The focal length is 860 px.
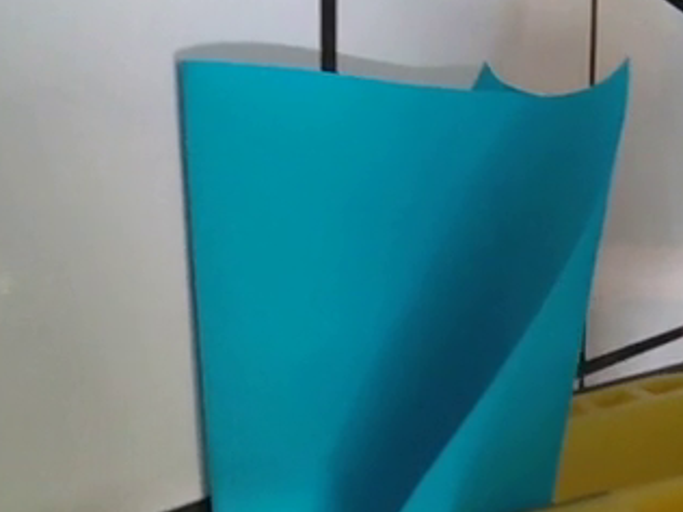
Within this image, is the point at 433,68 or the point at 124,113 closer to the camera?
the point at 124,113

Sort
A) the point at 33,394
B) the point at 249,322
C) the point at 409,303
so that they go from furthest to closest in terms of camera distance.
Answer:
the point at 409,303, the point at 249,322, the point at 33,394

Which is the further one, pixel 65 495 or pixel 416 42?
pixel 416 42

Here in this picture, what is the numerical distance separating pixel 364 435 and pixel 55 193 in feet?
0.19

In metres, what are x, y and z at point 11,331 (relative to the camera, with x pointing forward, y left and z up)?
(0.087, 0.033, -0.008)

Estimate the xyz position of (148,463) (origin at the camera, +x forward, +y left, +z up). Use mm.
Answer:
(101, 23, -25)

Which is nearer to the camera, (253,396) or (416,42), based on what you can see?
(253,396)

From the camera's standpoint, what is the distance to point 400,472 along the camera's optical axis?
0.423 ft

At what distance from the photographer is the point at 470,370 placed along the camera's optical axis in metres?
0.13

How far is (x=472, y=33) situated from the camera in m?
0.16

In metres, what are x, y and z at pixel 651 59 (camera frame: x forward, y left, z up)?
(0.239, -0.086, 0.054)

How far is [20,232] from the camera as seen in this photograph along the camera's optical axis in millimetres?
88

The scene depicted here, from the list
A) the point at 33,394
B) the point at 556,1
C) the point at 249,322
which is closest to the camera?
the point at 33,394

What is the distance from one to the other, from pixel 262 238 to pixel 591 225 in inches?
2.08

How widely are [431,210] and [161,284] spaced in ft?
0.16

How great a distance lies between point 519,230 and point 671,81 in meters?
0.14

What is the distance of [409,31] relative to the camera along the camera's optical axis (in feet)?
0.47

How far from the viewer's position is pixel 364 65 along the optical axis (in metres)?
0.13

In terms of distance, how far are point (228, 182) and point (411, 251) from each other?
0.04 meters

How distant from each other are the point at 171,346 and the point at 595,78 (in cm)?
14.1

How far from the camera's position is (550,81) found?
0.19 m

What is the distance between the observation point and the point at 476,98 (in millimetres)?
143

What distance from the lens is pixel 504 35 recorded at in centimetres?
16.9
